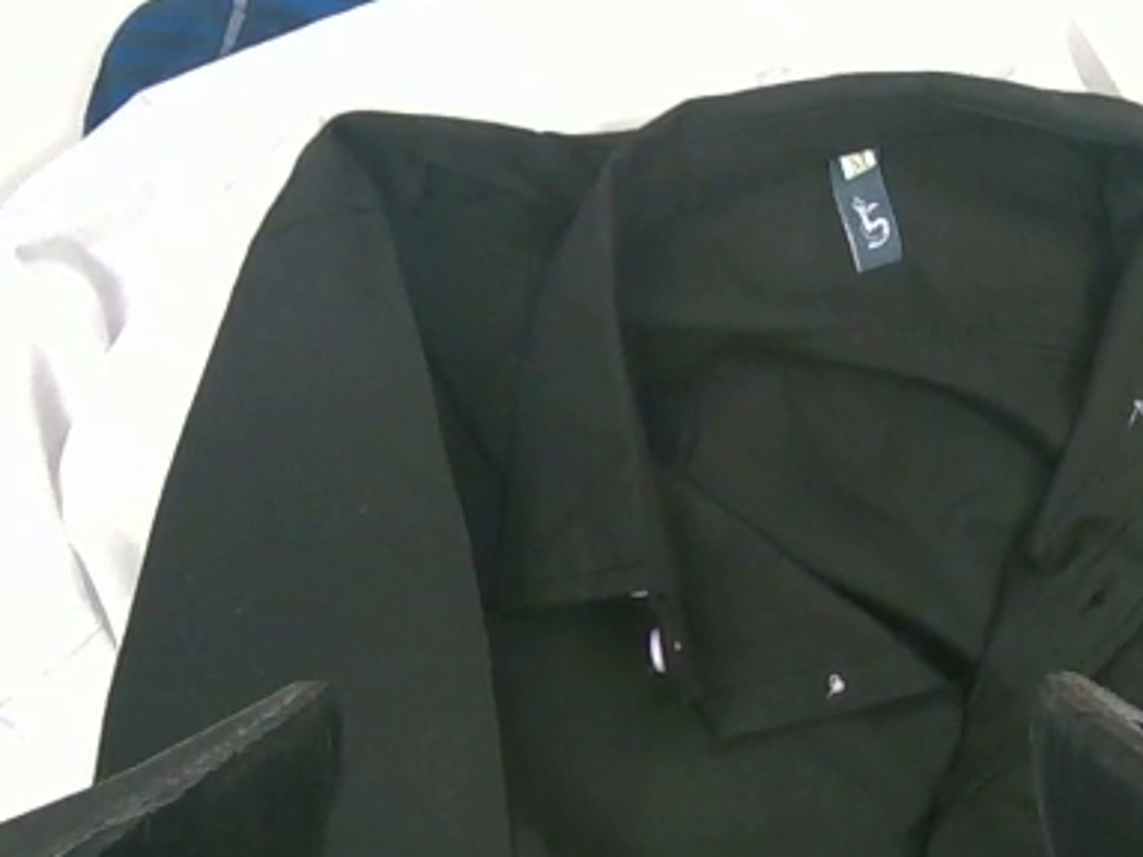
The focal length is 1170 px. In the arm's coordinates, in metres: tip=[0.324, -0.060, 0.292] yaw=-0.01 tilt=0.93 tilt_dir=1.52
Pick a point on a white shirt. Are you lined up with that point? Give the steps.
White shirt: pixel (34, 467)
Spot straight below the gripper: (677, 657)
Error right in the image ≈ -0.180 m
Error up in the image ≈ 0.051 m
Image right, in the arm's axes = (cos(yaw), sin(yaw)) = (cos(-0.01), sin(-0.01)) = (1.000, -0.010)
Image up, in the arm's axes = (-sin(yaw), cos(yaw)) = (0.010, 1.000)
Move = error right × image right + error up × image up = -0.180 × (1.000, -0.010) + 0.051 × (0.010, 1.000) = (-0.179, 0.053) m
Goal = tip + move = (0.324, -0.060) + (-0.179, 0.053) = (0.145, -0.007) m
Length of the move = √((-0.179)² + 0.053²) = 0.187 m
Lined up (within 0.02 m)? 0.187 ≥ 0.02, so no
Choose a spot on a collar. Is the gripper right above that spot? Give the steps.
Collar: pixel (810, 652)
Spot straight below the gripper: (677, 657)
Error right in the image ≈ 0.038 m
Error up in the image ≈ 0.000 m
Image right, in the arm's axes = (cos(yaw), sin(yaw)) = (cos(-0.01), sin(-0.01)) = (1.000, -0.010)
Image up, in the arm's axes = (-sin(yaw), cos(yaw)) = (0.010, 1.000)
Move = error right × image right + error up × image up = 0.038 × (1.000, -0.010) + 0.000 × (0.010, 1.000) = (0.038, 0.000) m
Goal = tip + move = (0.324, -0.060) + (0.038, 0.000) = (0.362, -0.060) m
Length of the move = √(0.038² + 0.000²) = 0.038 m
Lined up (within 0.02 m)? 0.038 ≥ 0.02, so no
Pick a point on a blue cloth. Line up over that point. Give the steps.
Blue cloth: pixel (228, 7)
Spot straight below the gripper: (677, 657)
Error right in the image ≈ -0.144 m
Error up in the image ≈ 0.202 m
Image right, in the arm's axes = (cos(yaw), sin(yaw)) = (cos(-0.01), sin(-0.01)) = (1.000, -0.010)
Image up, in the arm's axes = (-sin(yaw), cos(yaw)) = (0.010, 1.000)
Move = error right × image right + error up × image up = -0.144 × (1.000, -0.010) + 0.202 × (0.010, 1.000) = (-0.142, 0.203) m
Goal = tip + move = (0.324, -0.060) + (-0.142, 0.203) = (0.182, 0.143) m
Length of the move = √((-0.142)² + 0.203²) = 0.248 m
Already lined up (within 0.02 m)? 0.248 ≥ 0.02, so no
